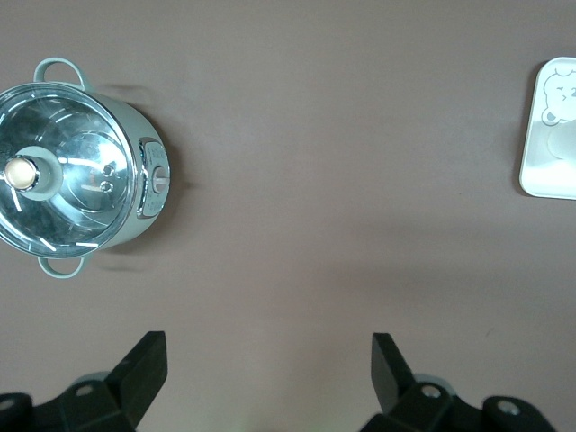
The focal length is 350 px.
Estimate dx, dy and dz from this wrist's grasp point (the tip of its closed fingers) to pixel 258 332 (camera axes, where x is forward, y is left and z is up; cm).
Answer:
(47.6, 4.9, -14.5)

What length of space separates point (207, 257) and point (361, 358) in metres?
0.336

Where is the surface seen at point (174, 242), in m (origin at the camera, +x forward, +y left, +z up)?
(0.622, 0.208, -0.040)

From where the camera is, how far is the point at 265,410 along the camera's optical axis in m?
0.662

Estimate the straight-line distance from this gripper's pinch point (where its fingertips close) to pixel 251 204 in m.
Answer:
0.456

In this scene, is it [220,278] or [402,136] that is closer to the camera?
[402,136]

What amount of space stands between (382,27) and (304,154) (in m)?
0.239

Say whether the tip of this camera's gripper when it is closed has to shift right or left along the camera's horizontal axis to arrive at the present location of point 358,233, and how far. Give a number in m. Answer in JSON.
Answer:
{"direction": "right", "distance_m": 0.128}

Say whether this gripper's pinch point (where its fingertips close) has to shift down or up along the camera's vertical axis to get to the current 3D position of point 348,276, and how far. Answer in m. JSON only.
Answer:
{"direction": "down", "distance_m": 0.039}

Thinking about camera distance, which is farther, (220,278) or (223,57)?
(220,278)

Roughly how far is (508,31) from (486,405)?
0.649 m

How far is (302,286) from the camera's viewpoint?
2.049 feet

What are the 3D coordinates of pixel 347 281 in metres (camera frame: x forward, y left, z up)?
(0.620, -0.101, -0.109)

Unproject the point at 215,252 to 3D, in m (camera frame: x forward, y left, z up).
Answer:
(0.622, 0.134, -0.058)

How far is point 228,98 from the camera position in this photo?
58.4cm

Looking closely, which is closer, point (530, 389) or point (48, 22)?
point (48, 22)

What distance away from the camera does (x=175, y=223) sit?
2.025 ft

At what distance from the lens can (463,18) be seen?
55.4 cm

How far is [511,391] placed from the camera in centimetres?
63.7

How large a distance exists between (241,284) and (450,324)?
38.2cm

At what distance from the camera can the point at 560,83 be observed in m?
0.558

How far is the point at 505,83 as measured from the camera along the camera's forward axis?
0.565m

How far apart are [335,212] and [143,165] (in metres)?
0.313

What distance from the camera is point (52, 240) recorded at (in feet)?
1.668

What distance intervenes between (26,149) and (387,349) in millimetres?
500
